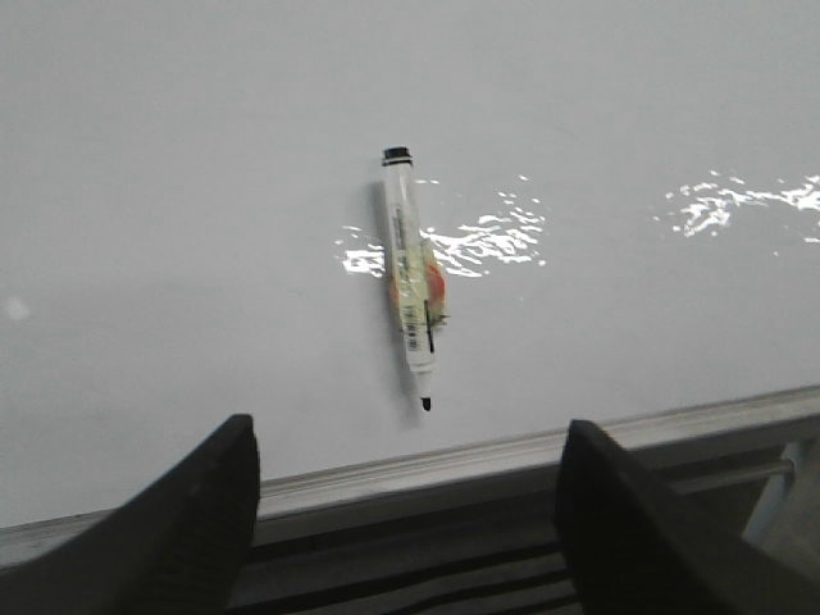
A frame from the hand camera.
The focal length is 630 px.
Question: How far forward until the jaws are level with the marker at 408,269? Answer in millimetres.
Answer: approx. 200 millimetres

